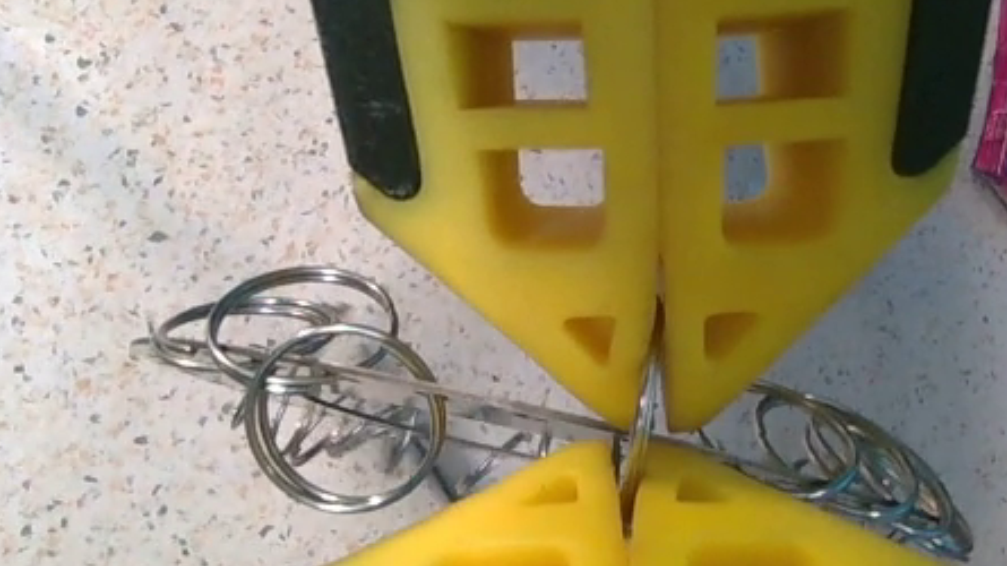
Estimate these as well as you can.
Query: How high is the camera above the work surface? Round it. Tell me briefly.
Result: The lens's height over the work surface is 30 centimetres.
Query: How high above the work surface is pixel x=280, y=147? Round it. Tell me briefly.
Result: Relative to the work surface, the height of pixel x=280, y=147 is 0 centimetres.
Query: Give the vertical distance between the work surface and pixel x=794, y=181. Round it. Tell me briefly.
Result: Relative to the work surface, the height of pixel x=794, y=181 is 24 centimetres.
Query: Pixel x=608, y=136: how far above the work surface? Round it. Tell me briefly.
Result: Measured up from the work surface, pixel x=608, y=136 is at 24 centimetres.
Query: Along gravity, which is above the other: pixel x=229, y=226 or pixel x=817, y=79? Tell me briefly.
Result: Of pixel x=229, y=226 and pixel x=817, y=79, pixel x=817, y=79 is higher.
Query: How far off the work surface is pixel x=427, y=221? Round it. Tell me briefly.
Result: Relative to the work surface, the height of pixel x=427, y=221 is 23 centimetres.
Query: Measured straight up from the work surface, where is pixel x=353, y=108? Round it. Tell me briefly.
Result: Measured up from the work surface, pixel x=353, y=108 is at 24 centimetres.
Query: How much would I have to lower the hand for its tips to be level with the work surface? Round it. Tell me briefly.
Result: To bring its tips level with the work surface, the hand must descend 21 centimetres.
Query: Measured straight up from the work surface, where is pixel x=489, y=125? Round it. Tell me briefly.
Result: Measured up from the work surface, pixel x=489, y=125 is at 24 centimetres.
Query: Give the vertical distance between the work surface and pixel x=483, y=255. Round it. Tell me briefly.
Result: Relative to the work surface, the height of pixel x=483, y=255 is 23 centimetres.
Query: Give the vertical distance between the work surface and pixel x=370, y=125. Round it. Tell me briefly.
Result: Pixel x=370, y=125 is 24 centimetres above the work surface.
